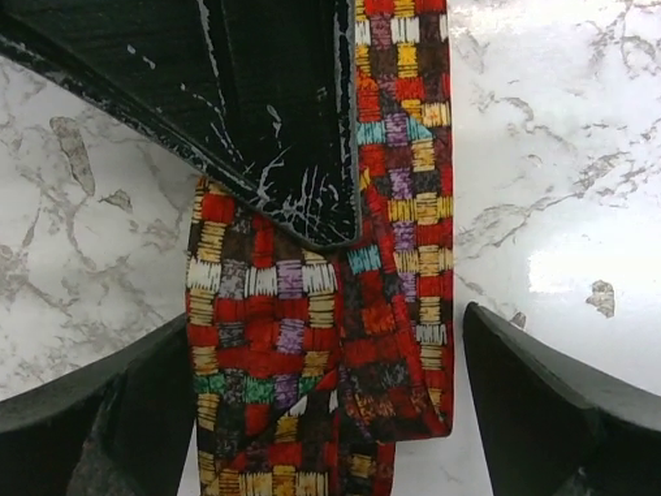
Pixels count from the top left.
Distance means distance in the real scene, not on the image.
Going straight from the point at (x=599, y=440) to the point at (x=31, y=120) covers 17.8cm.
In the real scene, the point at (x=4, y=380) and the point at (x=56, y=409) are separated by 13.3cm, point to point.
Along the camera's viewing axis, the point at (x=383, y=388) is 12.4cm out.
